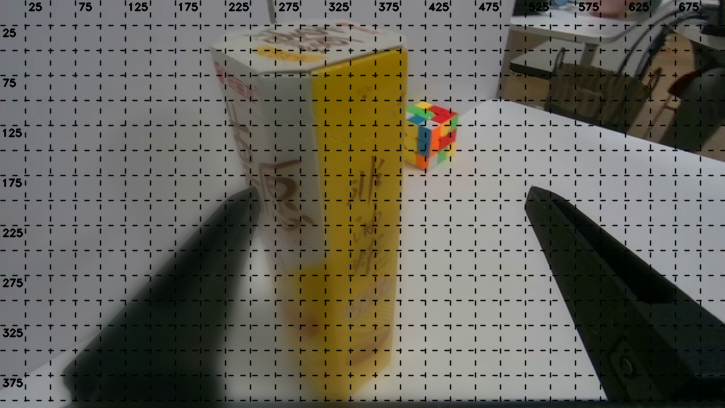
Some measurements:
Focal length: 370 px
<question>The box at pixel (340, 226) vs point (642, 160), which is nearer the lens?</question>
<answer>The box at pixel (340, 226)</answer>
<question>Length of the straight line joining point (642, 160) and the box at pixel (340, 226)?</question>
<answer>49.5 centimetres</answer>
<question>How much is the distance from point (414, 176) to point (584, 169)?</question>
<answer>21.3 centimetres</answer>
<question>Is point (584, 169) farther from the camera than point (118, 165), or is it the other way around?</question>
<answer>Point (584, 169)</answer>
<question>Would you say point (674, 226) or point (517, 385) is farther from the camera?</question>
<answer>Point (674, 226)</answer>
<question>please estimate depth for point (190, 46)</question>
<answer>25.4 centimetres</answer>
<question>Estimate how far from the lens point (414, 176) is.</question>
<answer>45.9 centimetres</answer>
